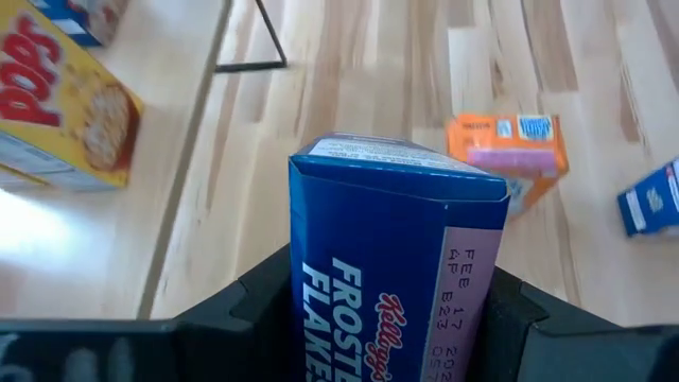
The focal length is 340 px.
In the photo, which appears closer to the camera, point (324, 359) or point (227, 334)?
point (227, 334)

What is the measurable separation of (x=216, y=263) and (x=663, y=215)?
0.396 metres

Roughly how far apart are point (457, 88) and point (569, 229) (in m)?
0.189

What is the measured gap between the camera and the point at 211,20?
28.6 cm

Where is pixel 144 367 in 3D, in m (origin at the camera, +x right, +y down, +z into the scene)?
(-0.021, 0.019, 0.037)

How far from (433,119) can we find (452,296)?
0.343 meters

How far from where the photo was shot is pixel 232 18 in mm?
502

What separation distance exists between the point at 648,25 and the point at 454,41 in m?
0.209

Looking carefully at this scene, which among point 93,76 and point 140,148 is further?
point 140,148

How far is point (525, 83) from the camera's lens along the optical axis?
1.251 feet

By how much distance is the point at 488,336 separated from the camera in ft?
0.232

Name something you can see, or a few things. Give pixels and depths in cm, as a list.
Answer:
- blue cereal box (398, 266): 6.5 cm

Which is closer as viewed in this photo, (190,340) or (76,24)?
(190,340)

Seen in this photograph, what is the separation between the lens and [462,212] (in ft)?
0.207

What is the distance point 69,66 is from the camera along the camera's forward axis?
20.2cm

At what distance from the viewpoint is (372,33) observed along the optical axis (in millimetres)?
446

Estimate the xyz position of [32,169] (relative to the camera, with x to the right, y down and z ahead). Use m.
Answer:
(-0.185, -0.015, 0.203)

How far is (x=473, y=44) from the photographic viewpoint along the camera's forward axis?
413mm
